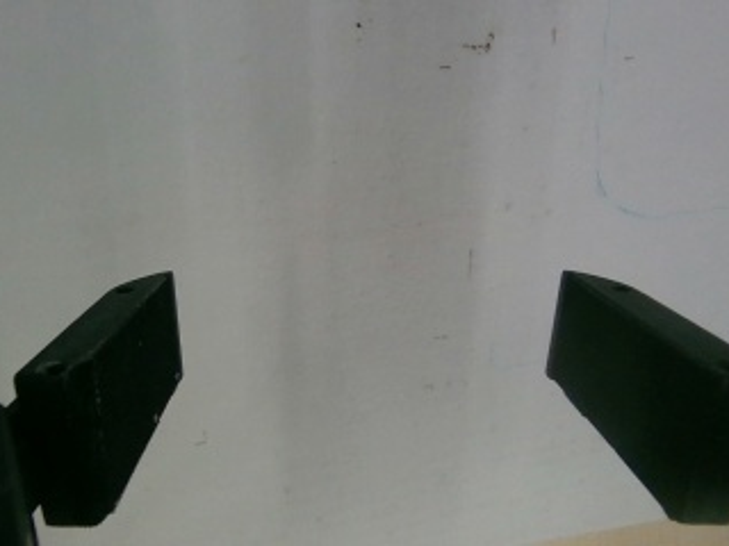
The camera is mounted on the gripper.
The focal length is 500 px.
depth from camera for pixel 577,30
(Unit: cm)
About 22.7 cm.
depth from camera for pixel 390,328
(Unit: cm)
About 24.5 cm.
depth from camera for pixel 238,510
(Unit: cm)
About 25.4 cm.
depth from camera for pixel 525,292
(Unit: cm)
About 25.8 cm.
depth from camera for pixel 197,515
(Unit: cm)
About 24.9 cm.
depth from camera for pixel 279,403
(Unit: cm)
About 24.3 cm.
